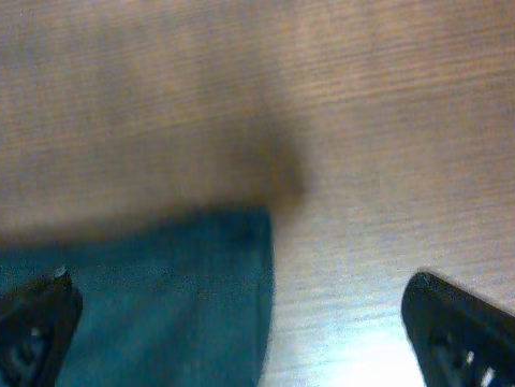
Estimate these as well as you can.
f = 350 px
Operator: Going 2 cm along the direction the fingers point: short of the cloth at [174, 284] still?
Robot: Yes
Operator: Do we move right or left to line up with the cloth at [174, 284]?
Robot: Left, no doubt.
